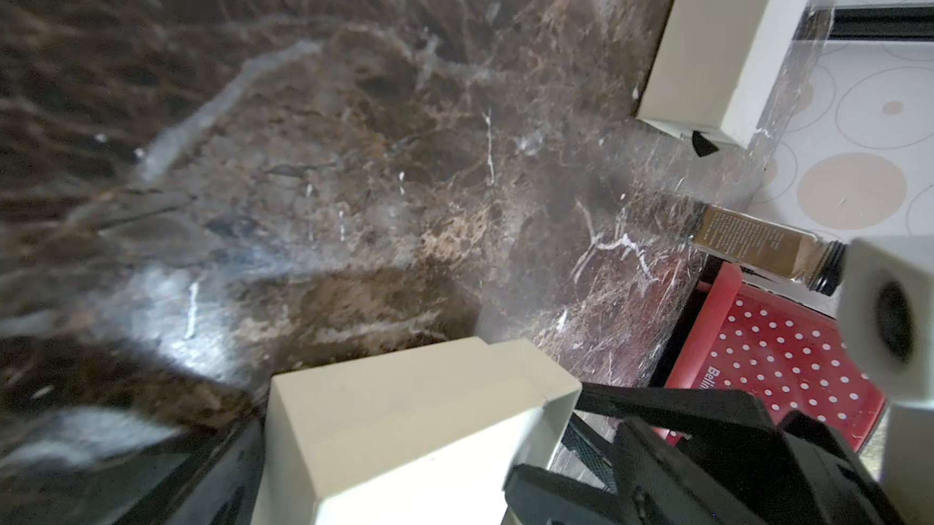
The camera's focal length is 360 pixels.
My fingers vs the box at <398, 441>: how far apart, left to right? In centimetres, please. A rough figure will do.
1 left
